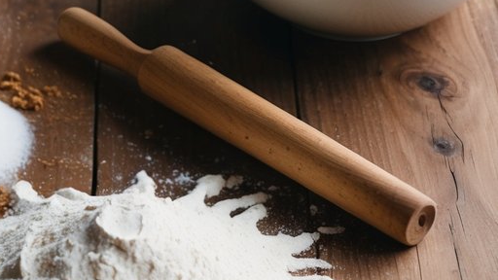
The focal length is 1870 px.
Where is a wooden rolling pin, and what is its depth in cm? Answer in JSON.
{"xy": [257, 129], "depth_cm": 92.4}
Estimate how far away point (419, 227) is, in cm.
88.1
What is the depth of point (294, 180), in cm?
91.6
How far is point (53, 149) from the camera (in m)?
0.95
